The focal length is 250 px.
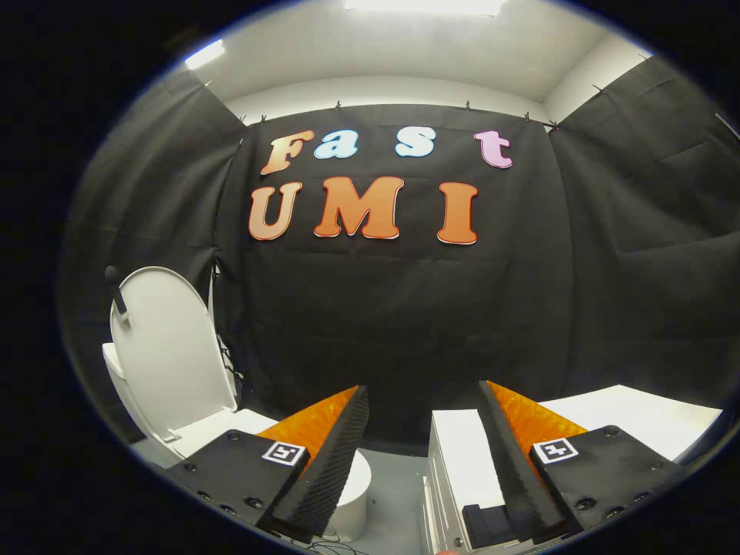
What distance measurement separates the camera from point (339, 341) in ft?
2.436

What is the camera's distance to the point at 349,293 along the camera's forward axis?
2.460ft

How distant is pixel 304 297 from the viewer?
2.578 feet

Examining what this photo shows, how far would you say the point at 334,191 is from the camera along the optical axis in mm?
794

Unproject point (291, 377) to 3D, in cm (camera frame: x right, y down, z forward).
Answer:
(-29.7, 39.4, 78.5)

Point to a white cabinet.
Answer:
(465,462)

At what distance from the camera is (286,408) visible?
31.11 inches

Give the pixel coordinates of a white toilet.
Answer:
(217, 431)

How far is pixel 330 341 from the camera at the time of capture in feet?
2.464

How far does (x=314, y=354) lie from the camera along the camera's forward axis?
0.763m

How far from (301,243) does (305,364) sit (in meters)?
0.458

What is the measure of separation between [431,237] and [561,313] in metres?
0.501

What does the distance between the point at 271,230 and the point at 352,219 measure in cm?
32.1

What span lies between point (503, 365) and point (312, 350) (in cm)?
60.4

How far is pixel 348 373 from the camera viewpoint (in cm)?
72.7

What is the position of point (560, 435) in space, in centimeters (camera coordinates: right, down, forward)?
(7.0, 7.5, 5.6)
